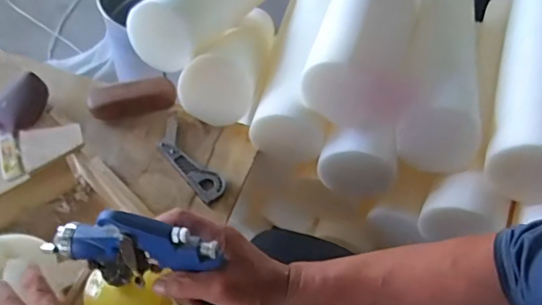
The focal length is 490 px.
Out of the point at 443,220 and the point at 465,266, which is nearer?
the point at 465,266

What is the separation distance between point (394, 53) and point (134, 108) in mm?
655

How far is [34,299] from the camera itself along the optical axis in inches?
17.83

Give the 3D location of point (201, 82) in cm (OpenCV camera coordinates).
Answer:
(-11.9, -12.0, 83.3)

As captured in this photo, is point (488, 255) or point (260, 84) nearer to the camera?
point (488, 255)

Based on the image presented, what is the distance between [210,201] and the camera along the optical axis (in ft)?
2.62

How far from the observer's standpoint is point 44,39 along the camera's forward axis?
4.905 ft

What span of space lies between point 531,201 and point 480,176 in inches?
3.31

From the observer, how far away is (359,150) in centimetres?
77.5

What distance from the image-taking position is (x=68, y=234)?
430 mm

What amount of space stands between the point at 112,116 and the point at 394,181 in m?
0.51

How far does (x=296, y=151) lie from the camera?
2.825 feet

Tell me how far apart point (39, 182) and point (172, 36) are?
328mm

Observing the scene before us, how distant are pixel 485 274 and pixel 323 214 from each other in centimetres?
54.3

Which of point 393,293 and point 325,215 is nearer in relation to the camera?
point 393,293

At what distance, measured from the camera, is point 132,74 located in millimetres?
1157

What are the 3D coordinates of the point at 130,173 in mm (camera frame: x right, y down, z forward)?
(-239, 35, 828)

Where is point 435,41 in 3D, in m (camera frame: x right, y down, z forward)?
(0.406, -0.274, 1.194)

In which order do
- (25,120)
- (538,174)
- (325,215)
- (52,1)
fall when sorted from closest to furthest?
(538,174)
(25,120)
(325,215)
(52,1)

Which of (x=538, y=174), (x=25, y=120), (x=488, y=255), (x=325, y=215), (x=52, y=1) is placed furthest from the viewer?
(x=52, y=1)

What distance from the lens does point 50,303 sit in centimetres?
44.5

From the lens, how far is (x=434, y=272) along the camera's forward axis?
0.44m

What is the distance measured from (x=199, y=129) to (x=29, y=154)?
0.918 feet
